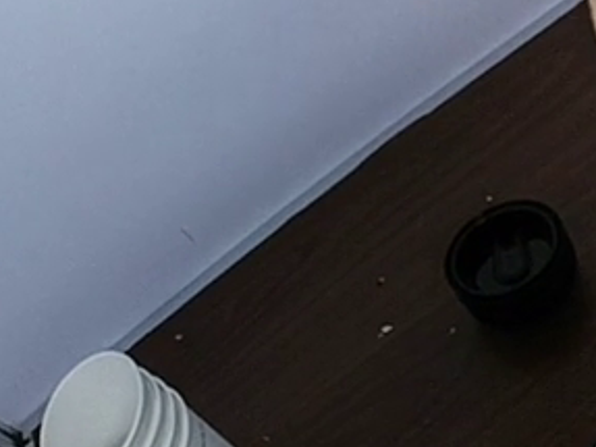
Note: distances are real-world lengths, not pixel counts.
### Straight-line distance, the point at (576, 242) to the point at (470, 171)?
12.6 cm.

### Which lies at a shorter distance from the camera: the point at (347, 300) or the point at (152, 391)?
The point at (152, 391).

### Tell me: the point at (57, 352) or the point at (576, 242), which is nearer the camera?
The point at (576, 242).

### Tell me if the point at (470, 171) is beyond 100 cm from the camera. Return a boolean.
False

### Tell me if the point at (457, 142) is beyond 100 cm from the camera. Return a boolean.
False

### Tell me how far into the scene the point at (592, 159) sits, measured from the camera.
53.0 cm.

